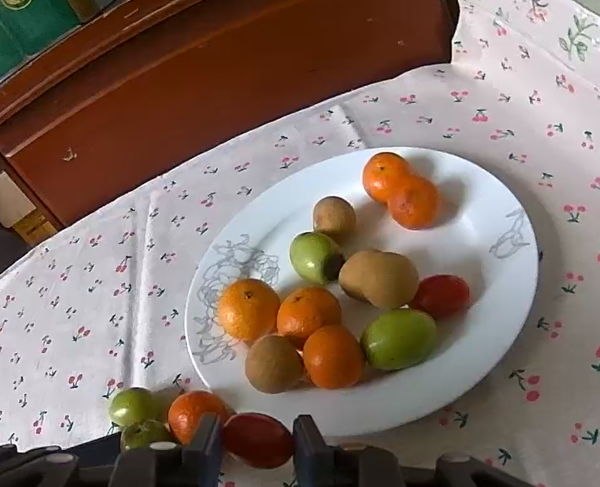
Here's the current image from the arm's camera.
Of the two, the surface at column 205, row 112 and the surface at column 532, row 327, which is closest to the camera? Going with the surface at column 532, row 327.
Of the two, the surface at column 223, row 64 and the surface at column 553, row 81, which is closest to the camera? Going with the surface at column 553, row 81.
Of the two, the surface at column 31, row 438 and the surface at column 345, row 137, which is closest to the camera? Going with the surface at column 31, row 438.
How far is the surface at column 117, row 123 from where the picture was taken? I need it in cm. Looks like 40 centimeters.
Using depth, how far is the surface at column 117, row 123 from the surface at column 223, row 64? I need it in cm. They're about 11 centimeters apart.
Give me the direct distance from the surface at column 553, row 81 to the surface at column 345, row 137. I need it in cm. Best guess: 17 centimeters.
